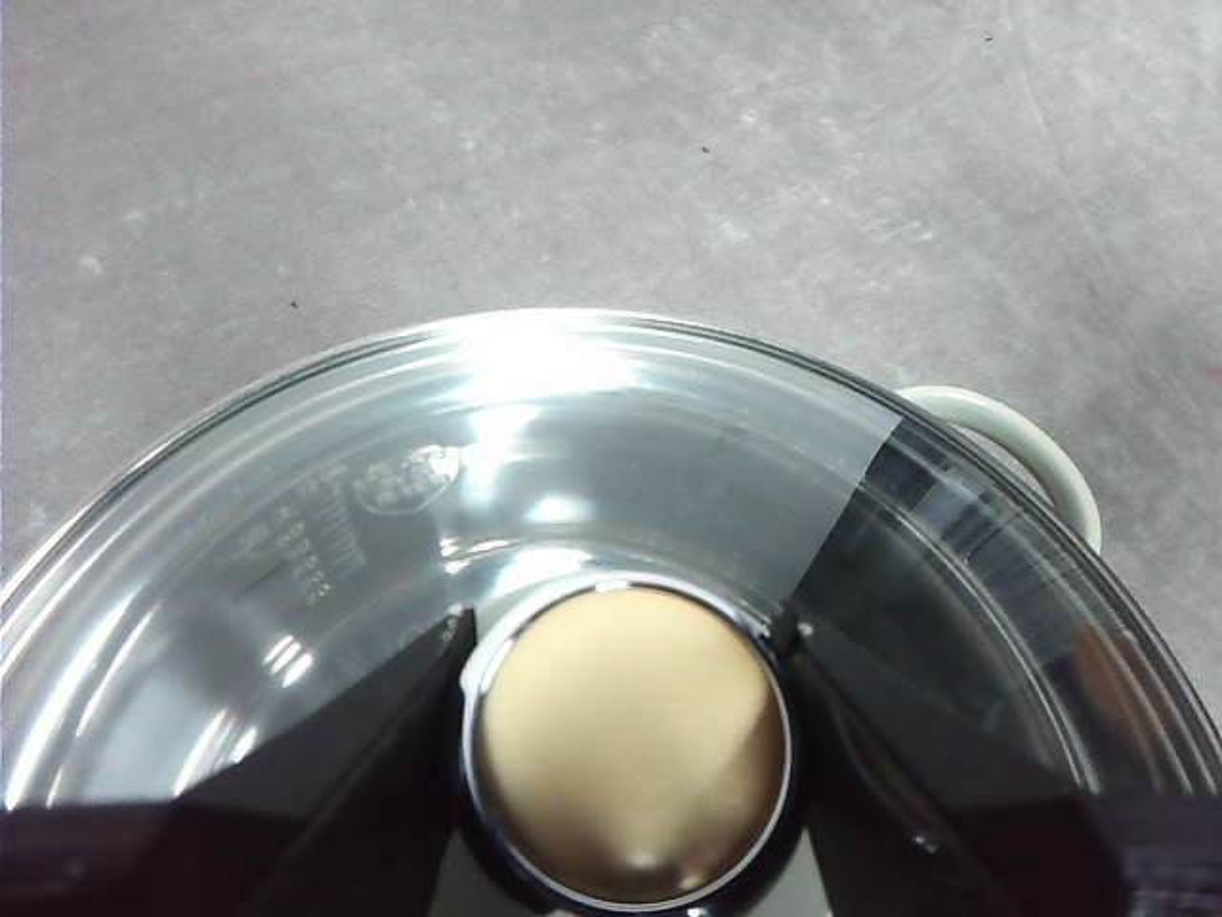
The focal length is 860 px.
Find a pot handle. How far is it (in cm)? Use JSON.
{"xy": [978, 411], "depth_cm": 24.4}
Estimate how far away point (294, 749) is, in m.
0.088
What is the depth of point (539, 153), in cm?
44.5
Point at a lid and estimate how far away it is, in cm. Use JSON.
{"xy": [493, 463], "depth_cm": 21.6}
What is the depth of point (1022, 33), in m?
0.547
